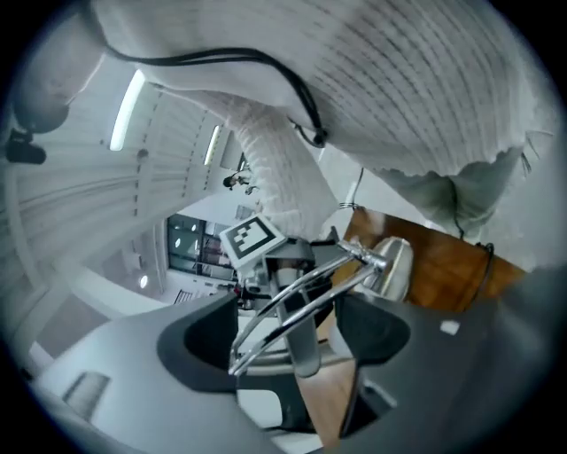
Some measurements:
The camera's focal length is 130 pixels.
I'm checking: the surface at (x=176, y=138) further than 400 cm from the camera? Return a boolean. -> False
